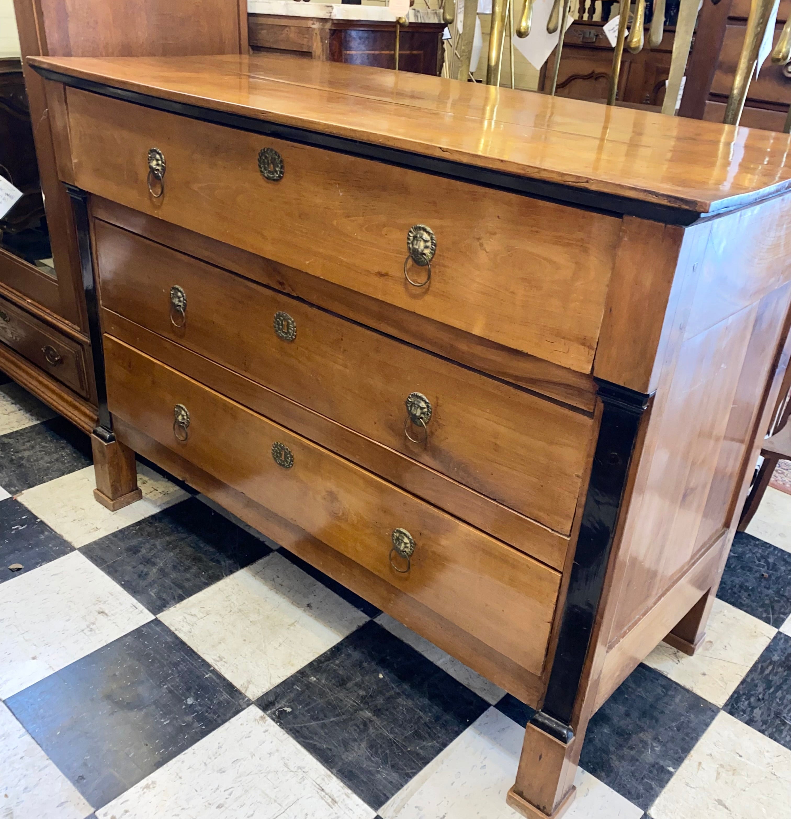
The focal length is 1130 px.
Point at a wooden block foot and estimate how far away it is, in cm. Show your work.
Location: (119, 500)
Endpoints: (96, 500), (142, 496)
Size in the image = sqrt((142 - 96)^2 + (500 - 496)^2) = 46 px
True size: about 9.4 cm
Depth = focal length * true size / size in the image = 1130 * 9.4 / 46 = 230.9 cm
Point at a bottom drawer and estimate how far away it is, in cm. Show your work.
Location: (344, 507)
Endpoints: (108, 366), (550, 625)
Size in the image = sqrt((550 - 108)^2 + (625 - 366)^2) = 512 px
True size: about 82.5 cm
Depth = focal length * true size / size in the image = 1130 * 82.5 / 512 = 182.1 cm
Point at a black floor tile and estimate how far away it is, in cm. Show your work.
Location: (125, 710)
Endpoints: (35, 739), (222, 677)
Size in the image = sqrt((222 - 35)^2 + (739 - 677)^2) = 197 px
True size: about 32.3 cm
Depth = focal length * true size / size in the image = 1130 * 32.3 / 197 = 185.3 cm
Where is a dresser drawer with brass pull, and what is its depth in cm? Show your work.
Location: (362, 223)
Endpoints: (71, 133), (603, 300)
Size in the image = sqrt((603 - 71)^2 + (300 - 133)^2) = 558 px
True size: about 78.0 cm
Depth = focal length * true size / size in the image = 1130 * 78.0 / 558 = 158.0 cm
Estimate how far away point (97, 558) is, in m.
2.192
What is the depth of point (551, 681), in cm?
162.7
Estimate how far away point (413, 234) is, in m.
1.537
